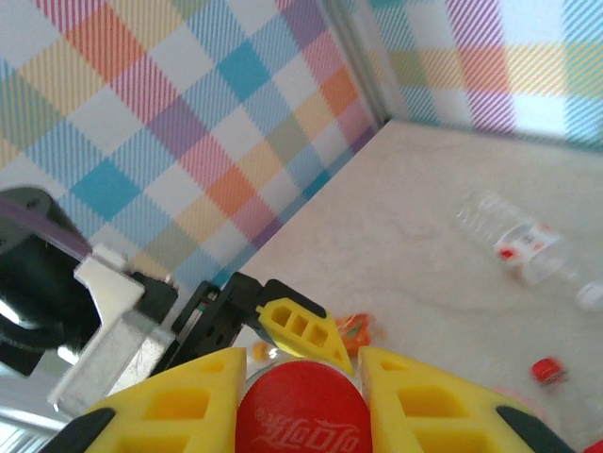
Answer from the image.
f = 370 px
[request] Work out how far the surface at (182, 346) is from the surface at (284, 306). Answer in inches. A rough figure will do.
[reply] 2 inches
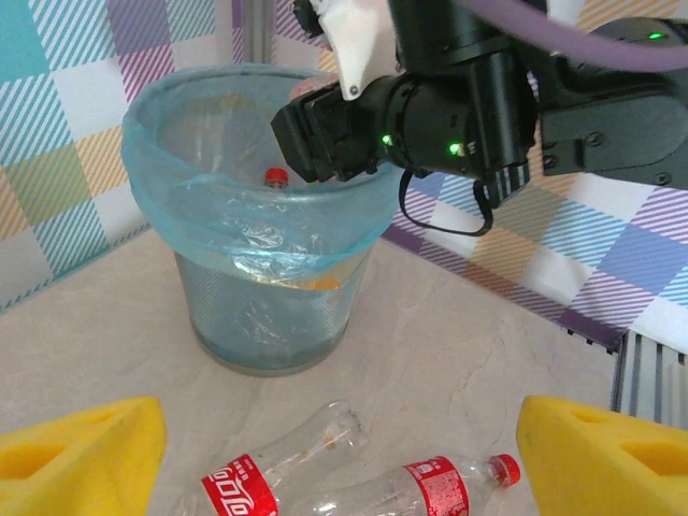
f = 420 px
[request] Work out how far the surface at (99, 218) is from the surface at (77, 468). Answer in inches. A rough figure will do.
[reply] 26 inches
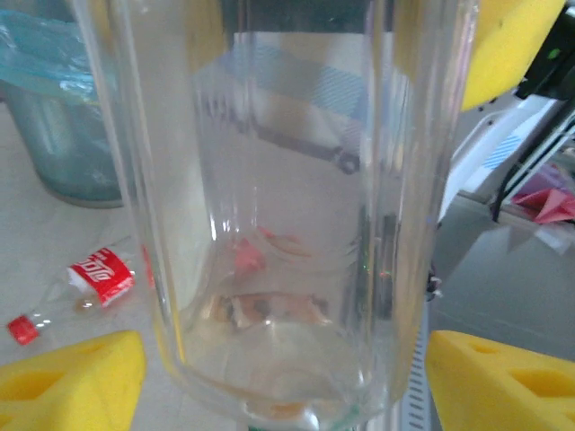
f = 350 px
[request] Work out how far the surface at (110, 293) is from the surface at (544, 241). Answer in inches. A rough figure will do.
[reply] 33 inches
